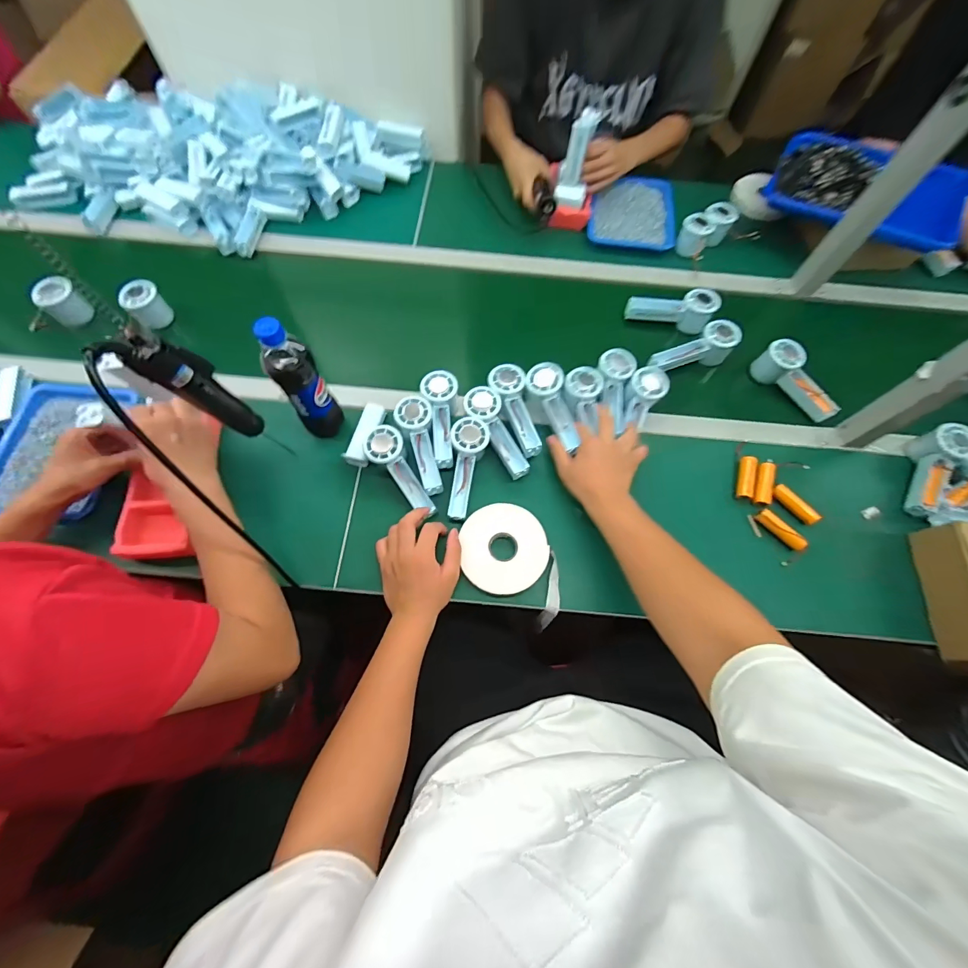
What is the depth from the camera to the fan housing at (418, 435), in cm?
64.3
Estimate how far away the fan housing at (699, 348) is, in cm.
73.0
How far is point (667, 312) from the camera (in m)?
0.747
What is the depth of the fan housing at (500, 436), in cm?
65.3
